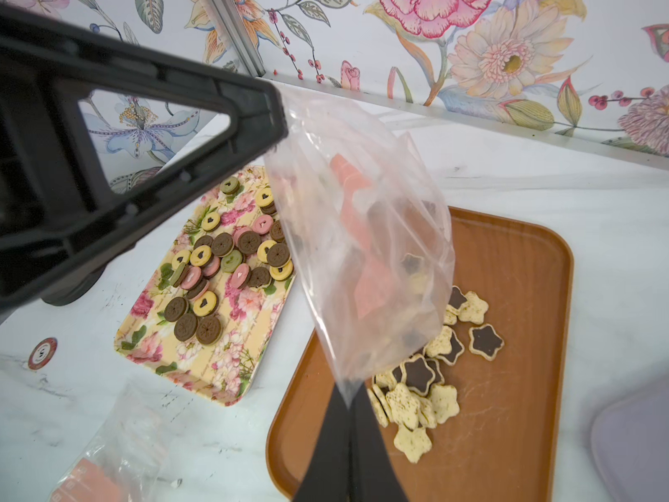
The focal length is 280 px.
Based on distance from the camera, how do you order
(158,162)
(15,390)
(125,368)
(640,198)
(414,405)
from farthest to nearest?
(158,162), (15,390), (125,368), (640,198), (414,405)

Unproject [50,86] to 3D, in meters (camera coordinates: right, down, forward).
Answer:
(-0.067, -0.036, 0.068)

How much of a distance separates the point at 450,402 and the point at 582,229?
0.223 meters

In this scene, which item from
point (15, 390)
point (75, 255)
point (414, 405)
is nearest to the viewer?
point (75, 255)

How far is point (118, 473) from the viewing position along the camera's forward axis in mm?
311

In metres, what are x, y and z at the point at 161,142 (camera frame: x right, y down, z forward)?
(-0.358, -0.210, 0.594)

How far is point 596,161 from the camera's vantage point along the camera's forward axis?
0.315 m

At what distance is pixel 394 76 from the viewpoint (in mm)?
456

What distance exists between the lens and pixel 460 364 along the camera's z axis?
0.857 ft

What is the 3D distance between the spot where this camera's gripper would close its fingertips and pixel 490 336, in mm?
217

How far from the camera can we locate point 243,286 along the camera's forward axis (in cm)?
36.0

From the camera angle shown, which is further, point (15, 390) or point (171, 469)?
point (15, 390)

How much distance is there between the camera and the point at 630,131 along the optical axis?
31.3 cm

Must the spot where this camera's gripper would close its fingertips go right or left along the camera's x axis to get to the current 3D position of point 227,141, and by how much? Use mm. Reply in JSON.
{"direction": "left", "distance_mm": 37}

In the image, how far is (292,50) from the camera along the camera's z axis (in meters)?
0.555

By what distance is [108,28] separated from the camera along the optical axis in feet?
1.540

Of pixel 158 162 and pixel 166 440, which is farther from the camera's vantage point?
pixel 158 162

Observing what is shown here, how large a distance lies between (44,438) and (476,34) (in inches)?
27.33

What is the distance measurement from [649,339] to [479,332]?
0.447 feet

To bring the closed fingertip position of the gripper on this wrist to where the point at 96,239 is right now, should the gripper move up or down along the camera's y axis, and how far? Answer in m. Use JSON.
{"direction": "up", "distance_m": 0.050}

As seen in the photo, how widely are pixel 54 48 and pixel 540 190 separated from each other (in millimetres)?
400

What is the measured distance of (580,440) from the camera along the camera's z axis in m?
0.215

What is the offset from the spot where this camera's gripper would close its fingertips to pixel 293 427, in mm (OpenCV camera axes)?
(-45, 111, 183)

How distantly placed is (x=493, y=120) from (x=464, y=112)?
0.046 meters

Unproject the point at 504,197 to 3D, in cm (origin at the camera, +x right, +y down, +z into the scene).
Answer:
(20.7, -6.1, 32.8)

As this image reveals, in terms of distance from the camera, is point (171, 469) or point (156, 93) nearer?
point (156, 93)

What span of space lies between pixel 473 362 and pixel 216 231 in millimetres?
371
